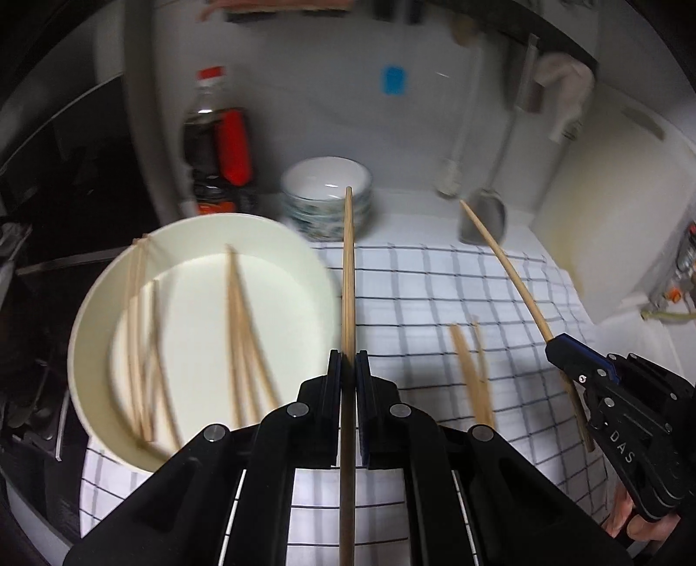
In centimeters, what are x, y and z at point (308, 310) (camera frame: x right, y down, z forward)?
(-4.2, 2.1, 28.2)

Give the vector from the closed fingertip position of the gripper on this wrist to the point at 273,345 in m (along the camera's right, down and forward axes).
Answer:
(-0.074, 0.018, 0.123)

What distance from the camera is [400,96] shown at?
0.310 meters

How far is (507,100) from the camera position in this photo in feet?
0.941

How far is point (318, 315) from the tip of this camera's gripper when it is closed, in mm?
149

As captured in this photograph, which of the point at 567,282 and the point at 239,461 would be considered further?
the point at 567,282

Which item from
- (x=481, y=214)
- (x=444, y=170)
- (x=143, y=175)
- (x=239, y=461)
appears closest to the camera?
(x=239, y=461)

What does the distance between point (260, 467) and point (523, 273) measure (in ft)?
1.469

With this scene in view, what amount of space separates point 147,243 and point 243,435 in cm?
30.8

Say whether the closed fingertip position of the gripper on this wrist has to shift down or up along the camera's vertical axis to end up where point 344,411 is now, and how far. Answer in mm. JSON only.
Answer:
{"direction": "down", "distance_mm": 18}

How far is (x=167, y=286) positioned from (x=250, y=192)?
0.540 feet

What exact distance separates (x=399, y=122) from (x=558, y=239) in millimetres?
389

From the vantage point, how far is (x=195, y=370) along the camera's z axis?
22.3 centimetres

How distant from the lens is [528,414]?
236 mm

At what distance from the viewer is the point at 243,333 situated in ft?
0.832

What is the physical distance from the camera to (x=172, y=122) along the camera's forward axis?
0.286 meters

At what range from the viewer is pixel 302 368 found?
24.0 cm

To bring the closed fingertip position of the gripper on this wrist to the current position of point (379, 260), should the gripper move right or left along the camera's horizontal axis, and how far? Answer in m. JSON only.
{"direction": "right", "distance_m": 0.042}

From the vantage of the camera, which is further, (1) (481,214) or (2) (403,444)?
(1) (481,214)

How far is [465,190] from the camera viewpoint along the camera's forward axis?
430 mm

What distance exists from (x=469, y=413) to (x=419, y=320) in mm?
126

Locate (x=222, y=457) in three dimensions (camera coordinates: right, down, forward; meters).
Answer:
(-0.034, 0.044, 0.055)

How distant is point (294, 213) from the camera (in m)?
0.333

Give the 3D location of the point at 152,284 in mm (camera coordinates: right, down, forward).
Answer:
(-257, -9, 283)

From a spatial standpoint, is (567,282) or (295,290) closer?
(295,290)

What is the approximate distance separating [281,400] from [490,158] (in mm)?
483

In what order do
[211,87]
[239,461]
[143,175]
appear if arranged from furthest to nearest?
[143,175] > [211,87] > [239,461]
